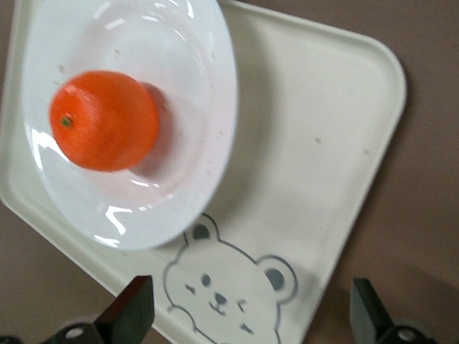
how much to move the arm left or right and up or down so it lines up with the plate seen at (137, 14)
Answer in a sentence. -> The move is 9.8 centimeters left and 16.4 centimeters up.
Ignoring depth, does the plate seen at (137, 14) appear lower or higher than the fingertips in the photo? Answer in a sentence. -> The plate seen at (137, 14) is higher in the photo.
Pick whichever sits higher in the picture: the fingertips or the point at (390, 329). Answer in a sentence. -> In the picture, the fingertips appear higher than the point at (390, 329).
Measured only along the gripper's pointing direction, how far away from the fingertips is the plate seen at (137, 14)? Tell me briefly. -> 12.0 centimeters from the fingertips.
